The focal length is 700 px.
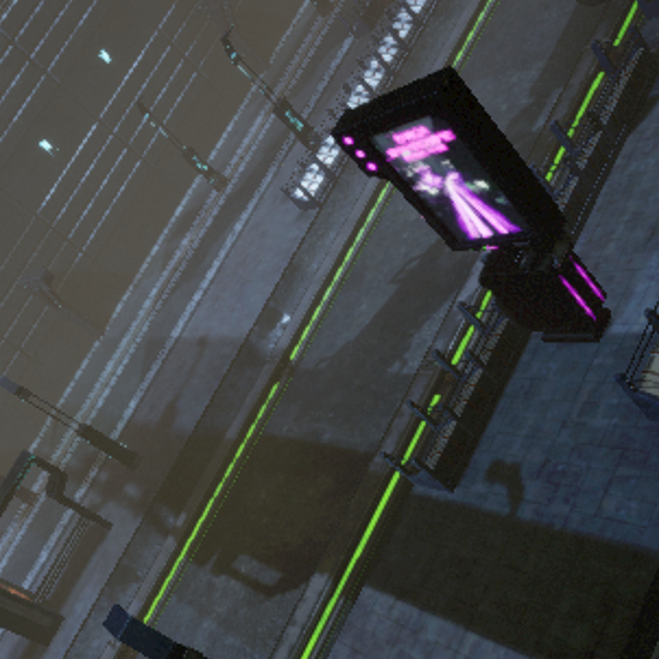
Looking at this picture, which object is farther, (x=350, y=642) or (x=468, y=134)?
(x=350, y=642)

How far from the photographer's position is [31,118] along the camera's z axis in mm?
33513

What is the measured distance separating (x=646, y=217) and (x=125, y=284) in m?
27.3

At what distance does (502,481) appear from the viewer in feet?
44.1

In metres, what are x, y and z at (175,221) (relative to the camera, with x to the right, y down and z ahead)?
(-8.34, -5.59, 37.33)

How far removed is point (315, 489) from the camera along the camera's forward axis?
1842cm

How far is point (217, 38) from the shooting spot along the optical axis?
132 feet

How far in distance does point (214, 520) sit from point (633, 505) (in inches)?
492

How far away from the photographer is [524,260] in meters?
13.2

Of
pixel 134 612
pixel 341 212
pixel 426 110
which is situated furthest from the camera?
pixel 341 212

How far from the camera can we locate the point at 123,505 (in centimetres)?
2270

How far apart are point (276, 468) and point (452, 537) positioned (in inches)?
309

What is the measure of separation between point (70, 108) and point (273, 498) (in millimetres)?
24970

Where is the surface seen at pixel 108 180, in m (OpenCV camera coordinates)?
(-11.54, -7.58, 35.89)

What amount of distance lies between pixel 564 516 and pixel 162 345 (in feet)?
65.1

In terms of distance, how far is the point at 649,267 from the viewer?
1452 cm

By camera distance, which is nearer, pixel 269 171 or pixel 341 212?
pixel 341 212

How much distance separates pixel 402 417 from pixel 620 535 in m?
6.21

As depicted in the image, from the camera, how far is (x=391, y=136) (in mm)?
11945

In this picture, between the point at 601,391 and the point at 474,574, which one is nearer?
the point at 474,574

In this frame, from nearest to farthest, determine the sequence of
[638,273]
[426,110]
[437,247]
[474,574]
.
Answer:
[426,110] < [474,574] < [638,273] < [437,247]

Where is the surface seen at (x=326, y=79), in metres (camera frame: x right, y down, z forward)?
(-0.48, -10.88, 33.44)

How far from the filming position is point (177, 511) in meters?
21.5
